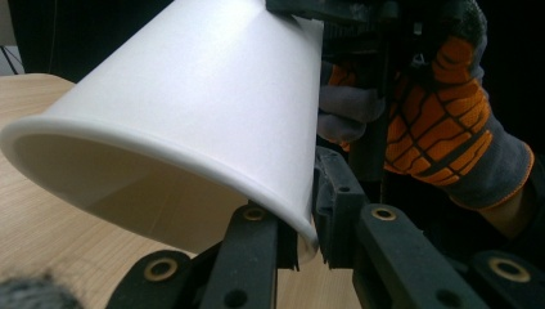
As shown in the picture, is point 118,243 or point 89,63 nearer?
point 118,243

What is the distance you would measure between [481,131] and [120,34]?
1310 mm

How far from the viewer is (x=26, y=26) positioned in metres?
1.080

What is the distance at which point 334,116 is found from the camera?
17.9 centimetres

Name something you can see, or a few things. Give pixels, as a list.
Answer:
- cup (193,121)

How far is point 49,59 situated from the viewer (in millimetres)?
1156

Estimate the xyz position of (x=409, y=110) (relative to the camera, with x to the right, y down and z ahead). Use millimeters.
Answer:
(90, -29, 183)

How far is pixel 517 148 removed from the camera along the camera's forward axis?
0.190m

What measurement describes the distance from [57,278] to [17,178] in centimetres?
13.0

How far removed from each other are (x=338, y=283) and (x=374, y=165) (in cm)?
13.4

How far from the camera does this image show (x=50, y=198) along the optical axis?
0.821ft

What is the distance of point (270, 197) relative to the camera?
6.8cm

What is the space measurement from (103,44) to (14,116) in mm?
986

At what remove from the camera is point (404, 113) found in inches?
7.36

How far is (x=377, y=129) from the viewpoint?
175mm

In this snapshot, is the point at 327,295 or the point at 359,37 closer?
the point at 359,37

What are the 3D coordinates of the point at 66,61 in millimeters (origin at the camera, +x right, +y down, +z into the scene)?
(-872, -395, 1168)

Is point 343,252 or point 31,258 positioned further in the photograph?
point 31,258
